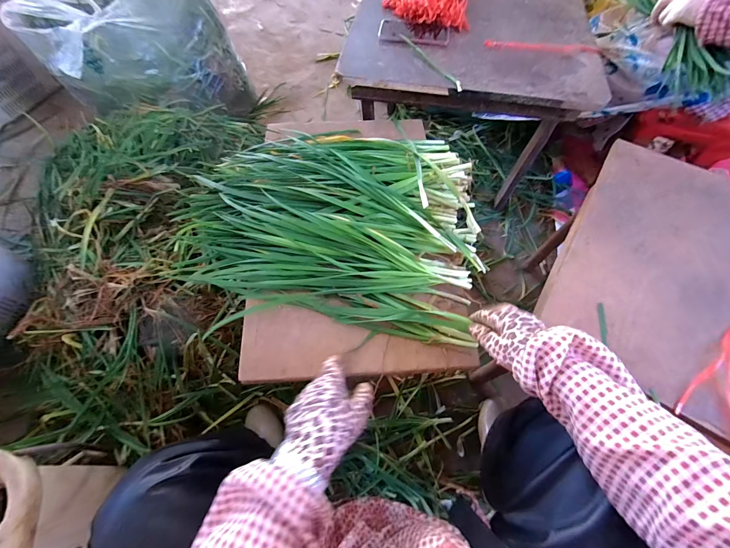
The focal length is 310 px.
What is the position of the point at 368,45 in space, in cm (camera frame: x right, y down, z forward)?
(0.9, -52.9, 71.9)

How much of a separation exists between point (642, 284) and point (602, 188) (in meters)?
0.18

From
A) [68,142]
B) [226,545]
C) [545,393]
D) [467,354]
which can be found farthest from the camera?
[68,142]

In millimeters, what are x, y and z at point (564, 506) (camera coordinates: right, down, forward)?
(209, 244, 326)

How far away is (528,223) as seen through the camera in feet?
3.29

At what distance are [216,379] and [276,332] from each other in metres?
0.30

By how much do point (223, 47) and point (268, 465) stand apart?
124.8cm

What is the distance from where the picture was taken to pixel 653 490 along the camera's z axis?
0.823 ft

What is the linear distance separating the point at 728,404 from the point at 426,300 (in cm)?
38.7

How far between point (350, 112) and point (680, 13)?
3.116 ft

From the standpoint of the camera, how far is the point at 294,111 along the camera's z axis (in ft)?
4.04

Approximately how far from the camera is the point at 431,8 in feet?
2.42

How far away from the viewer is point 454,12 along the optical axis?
2.478 ft

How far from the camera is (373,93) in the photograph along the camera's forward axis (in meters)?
0.72

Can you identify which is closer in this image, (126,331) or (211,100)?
(126,331)

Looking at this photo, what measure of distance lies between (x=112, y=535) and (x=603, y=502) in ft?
1.53

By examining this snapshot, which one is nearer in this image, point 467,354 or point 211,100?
point 467,354

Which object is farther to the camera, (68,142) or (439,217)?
(68,142)

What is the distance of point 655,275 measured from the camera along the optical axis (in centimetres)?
47.7

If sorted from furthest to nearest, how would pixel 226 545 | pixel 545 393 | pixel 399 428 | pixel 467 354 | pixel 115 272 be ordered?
1. pixel 399 428
2. pixel 115 272
3. pixel 467 354
4. pixel 545 393
5. pixel 226 545

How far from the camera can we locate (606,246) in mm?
492

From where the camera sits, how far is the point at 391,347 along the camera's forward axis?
46.2 centimetres

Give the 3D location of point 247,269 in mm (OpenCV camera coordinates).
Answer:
(-189, -7, 500)
